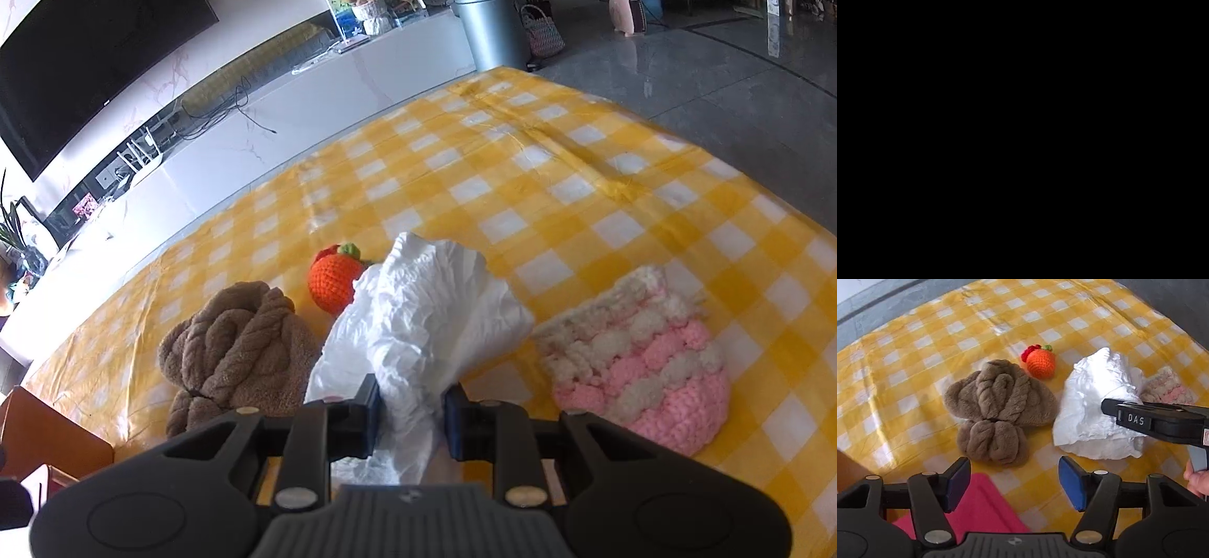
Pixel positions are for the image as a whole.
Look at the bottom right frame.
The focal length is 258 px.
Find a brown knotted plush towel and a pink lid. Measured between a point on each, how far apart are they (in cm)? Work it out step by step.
Brown knotted plush towel: at (1000, 408), depth ≈ 28.6 cm
Pink lid: at (979, 511), depth ≈ 16.1 cm
Offset in the image plane ≈ 6.6 cm
Depth offset = 28.6 − 16.1 = 12.5 cm
Distance = √(offset in the image plane² + depth offset²) = √(6.6² + 12.5²) = 14.1 cm
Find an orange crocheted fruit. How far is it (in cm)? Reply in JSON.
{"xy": [1040, 363], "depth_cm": 33.5}
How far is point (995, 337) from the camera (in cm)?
40.3
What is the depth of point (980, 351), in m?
0.390
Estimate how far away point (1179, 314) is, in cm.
107.8
